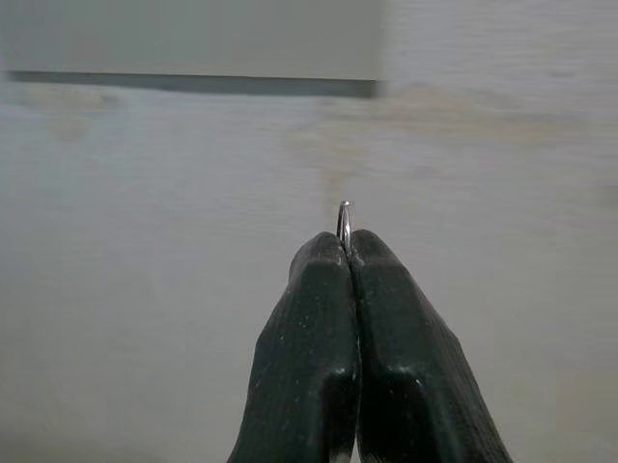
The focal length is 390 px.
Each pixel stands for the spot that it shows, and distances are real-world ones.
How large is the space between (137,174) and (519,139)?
0.958 feet

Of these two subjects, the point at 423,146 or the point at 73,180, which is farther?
the point at 73,180

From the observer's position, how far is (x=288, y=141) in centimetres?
28.7

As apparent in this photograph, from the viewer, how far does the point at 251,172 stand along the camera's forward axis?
305mm

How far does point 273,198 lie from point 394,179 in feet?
0.31

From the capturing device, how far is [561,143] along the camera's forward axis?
0.25 metres

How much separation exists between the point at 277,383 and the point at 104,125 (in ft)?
1.07

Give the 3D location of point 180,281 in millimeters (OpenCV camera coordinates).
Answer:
(-122, 52, 373)

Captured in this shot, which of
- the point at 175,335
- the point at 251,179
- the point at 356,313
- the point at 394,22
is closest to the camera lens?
the point at 356,313

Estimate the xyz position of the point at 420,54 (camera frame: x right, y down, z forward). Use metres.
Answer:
(0.070, -0.106, 0.243)

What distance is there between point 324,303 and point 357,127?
223mm

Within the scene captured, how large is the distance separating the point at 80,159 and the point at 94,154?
0.64 inches

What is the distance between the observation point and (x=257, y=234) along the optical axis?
328 millimetres

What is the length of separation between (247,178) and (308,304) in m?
0.25

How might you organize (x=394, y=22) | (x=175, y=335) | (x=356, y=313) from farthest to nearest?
(x=175, y=335) → (x=394, y=22) → (x=356, y=313)

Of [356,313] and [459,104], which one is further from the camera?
[459,104]

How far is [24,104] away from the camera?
1.081 ft

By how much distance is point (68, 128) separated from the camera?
33.0cm

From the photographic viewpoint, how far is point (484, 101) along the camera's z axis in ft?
0.81

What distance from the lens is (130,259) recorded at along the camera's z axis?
37.8 centimetres

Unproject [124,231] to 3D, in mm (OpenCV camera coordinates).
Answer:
(-171, 5, 365)

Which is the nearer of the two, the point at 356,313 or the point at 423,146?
the point at 356,313

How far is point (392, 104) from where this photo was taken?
26.0 centimetres
